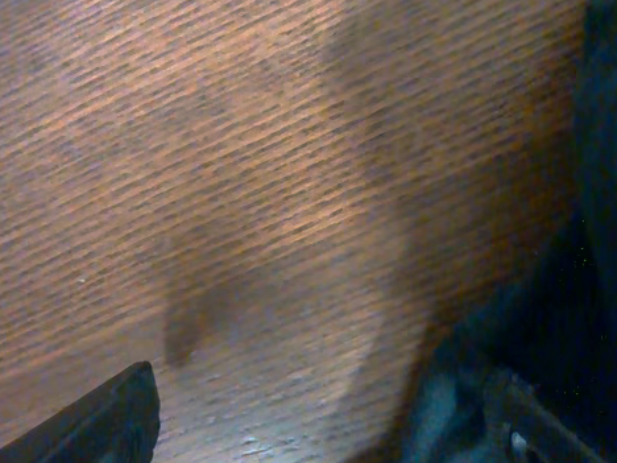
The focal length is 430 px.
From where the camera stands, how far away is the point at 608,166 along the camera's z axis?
0.256 feet

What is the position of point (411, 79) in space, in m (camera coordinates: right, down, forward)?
(0.023, -0.033, 0.092)

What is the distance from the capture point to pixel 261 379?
0.338 feet

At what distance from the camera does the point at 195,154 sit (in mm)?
99

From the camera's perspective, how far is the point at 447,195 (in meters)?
0.094

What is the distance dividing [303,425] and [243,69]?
0.277 feet

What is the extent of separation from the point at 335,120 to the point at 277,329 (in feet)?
0.163

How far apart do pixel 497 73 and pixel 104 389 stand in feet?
0.330

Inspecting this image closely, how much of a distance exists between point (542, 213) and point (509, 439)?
48 millimetres

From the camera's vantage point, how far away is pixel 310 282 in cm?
9.9

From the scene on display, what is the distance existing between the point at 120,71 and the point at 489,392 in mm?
109

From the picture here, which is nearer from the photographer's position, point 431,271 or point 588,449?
point 588,449

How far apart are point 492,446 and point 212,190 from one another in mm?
85

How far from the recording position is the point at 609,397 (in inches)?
3.48

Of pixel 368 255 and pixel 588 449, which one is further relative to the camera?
pixel 368 255

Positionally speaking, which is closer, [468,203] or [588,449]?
[588,449]

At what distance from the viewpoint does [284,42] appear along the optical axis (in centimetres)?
9.5

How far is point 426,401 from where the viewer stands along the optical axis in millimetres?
96

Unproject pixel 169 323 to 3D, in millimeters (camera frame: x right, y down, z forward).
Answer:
(-33, 22, 104)

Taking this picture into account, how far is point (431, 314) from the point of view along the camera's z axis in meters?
0.097

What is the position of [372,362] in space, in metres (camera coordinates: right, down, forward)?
(0.015, 0.031, 0.100)
